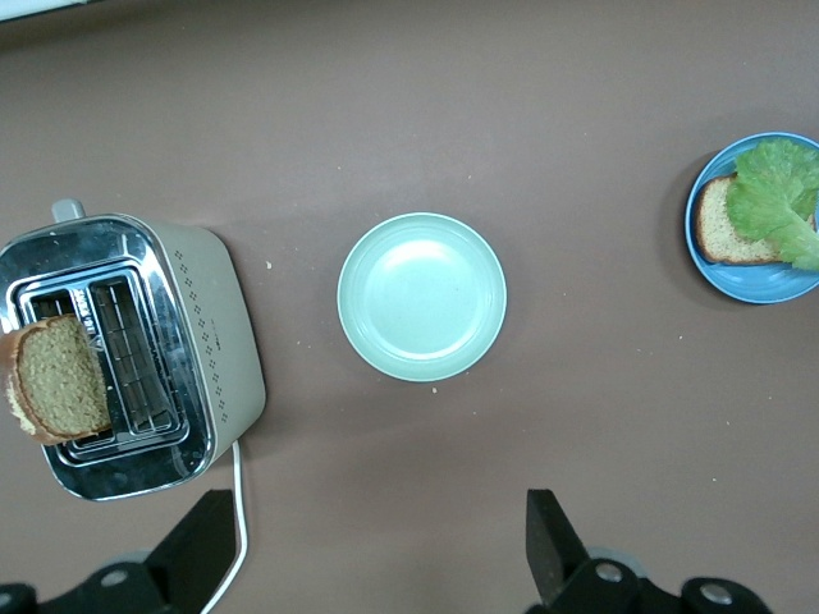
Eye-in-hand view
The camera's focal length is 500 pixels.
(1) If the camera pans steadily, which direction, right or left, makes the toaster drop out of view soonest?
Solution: right
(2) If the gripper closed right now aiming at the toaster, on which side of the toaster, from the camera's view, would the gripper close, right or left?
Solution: right
